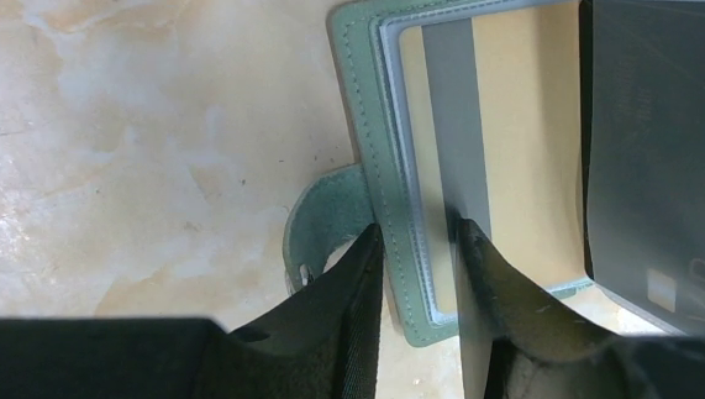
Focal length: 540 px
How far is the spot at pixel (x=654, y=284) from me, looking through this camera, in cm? 14.2 centimetres
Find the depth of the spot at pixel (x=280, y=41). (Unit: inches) 5.0 inches
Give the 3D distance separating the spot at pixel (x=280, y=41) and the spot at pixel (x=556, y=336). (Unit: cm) 9.1 centimetres
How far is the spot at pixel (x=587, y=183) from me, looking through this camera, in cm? 15.6 centimetres
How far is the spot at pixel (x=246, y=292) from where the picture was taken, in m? 0.152 metres
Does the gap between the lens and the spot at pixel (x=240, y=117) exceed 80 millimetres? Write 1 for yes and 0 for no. 1
